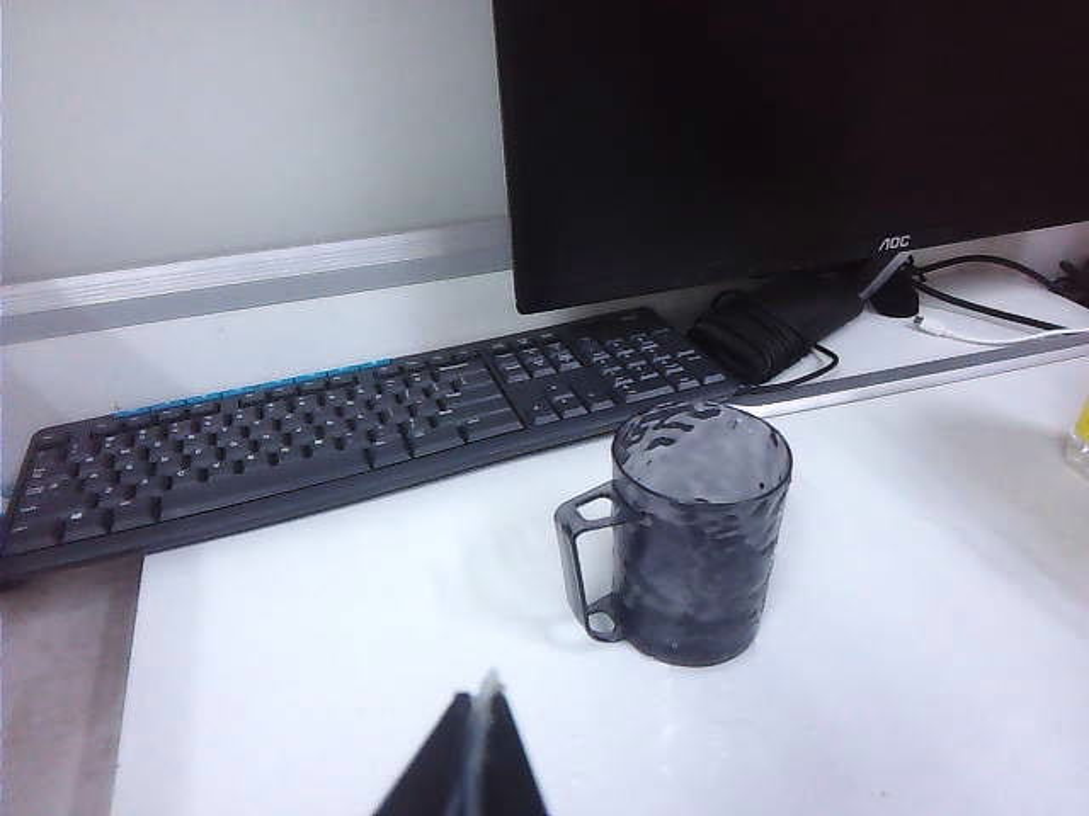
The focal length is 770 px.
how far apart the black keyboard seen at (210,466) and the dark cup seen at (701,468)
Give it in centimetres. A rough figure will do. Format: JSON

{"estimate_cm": 28}

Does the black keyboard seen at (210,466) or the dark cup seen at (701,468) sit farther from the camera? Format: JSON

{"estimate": "black keyboard"}

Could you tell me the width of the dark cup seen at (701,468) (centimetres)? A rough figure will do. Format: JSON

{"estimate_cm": 9}

